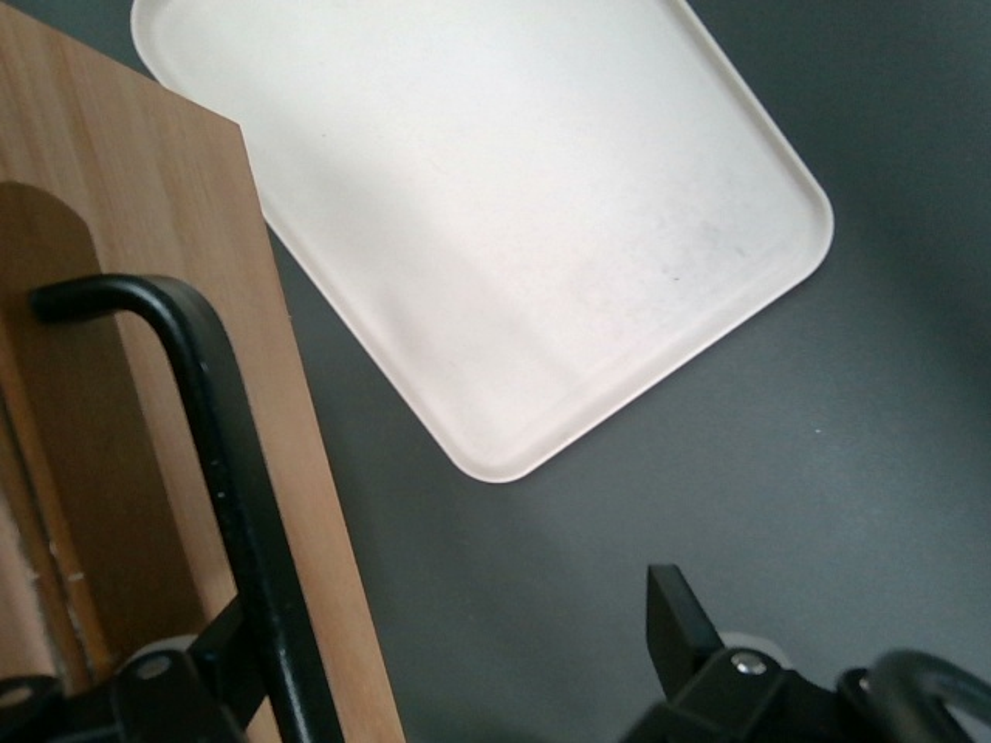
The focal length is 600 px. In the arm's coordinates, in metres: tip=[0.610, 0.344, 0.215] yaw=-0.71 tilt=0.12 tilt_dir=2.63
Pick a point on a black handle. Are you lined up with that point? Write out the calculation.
Black handle: at (233, 465)
Where the gripper would land: (533, 400)
Gap right in the picture ≈ -0.036 m
Gap up in the picture ≈ 0.042 m, after correcting for the viewing angle (in raw pixels, the point is below the landing spot)
Picture right, in the arm's axes = (cos(yaw), sin(yaw)) = (cos(-0.71), sin(-0.71)) = (0.758, -0.652)
Picture up, in the arm's axes = (-sin(yaw), cos(yaw)) = (0.652, 0.758)
Move = gap right × picture right + gap up × picture up = -0.036 × (0.758, -0.652) + 0.042 × (0.652, 0.758) = (0.000, 0.055) m
New position = tip + move = (0.610, 0.344) + (0.000, 0.055) = (0.610, 0.399) m
Length of the move = √(0.000² + 0.055²) = 0.055 m
Lined up (within 0.02 m)? 0.055 ≥ 0.02, so no
